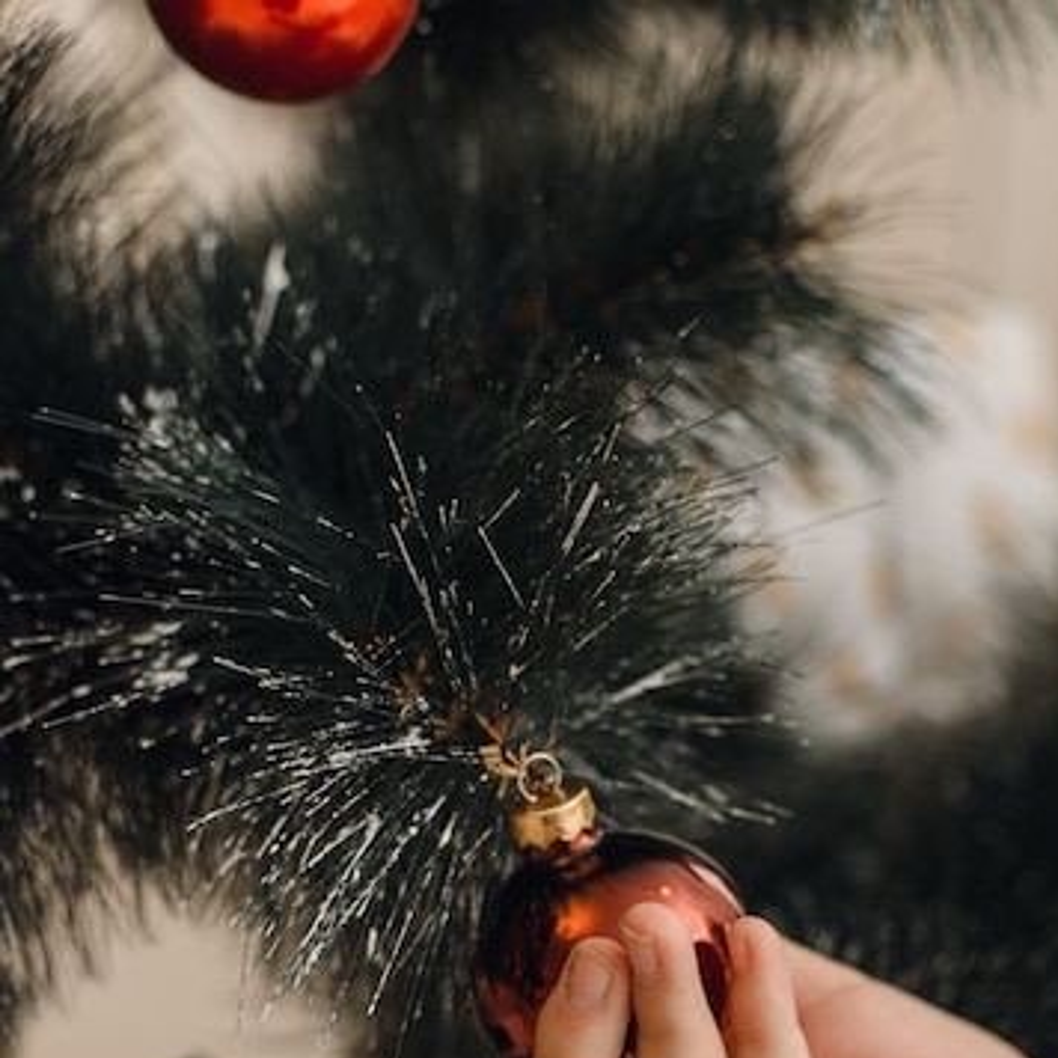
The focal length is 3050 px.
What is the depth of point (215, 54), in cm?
48.5
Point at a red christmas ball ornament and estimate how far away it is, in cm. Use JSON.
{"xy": [586, 904], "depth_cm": 45.4}
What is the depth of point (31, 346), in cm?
49.9
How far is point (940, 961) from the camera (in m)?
0.594
